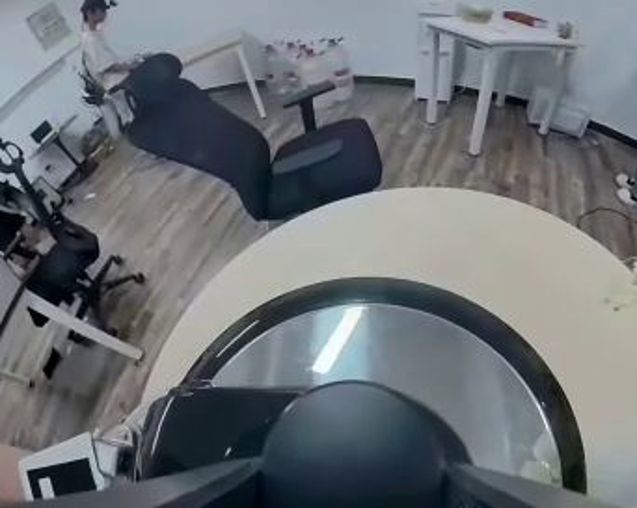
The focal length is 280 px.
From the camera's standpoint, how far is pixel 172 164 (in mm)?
2634

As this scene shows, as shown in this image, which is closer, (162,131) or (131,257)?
(162,131)

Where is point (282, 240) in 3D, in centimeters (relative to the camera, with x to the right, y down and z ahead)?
(-7.1, -2.6, 56.2)

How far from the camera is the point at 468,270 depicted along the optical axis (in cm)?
43.5

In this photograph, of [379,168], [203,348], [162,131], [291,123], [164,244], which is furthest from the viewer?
[291,123]

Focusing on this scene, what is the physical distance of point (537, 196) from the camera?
141.2 centimetres

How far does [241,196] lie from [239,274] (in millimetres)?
680

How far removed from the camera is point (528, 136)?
1771 mm

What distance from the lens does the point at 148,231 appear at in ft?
6.81

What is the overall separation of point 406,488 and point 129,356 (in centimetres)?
168.6

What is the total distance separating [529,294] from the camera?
0.38 meters

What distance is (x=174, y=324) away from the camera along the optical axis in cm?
147.3

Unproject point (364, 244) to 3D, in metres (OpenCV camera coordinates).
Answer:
(0.082, -0.018, 0.514)

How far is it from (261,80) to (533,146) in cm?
288.6

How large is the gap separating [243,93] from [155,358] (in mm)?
3124

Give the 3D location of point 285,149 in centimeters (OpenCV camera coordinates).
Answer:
(-15.7, -49.7, 137.2)

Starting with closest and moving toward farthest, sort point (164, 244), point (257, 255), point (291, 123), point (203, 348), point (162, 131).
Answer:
point (203, 348), point (257, 255), point (162, 131), point (164, 244), point (291, 123)

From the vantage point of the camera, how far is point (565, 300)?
1.170 feet

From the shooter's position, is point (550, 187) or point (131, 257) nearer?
point (550, 187)

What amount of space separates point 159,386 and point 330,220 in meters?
0.44

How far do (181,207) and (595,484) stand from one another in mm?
2483

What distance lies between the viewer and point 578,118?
1602 mm

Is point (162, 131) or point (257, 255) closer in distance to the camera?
point (257, 255)
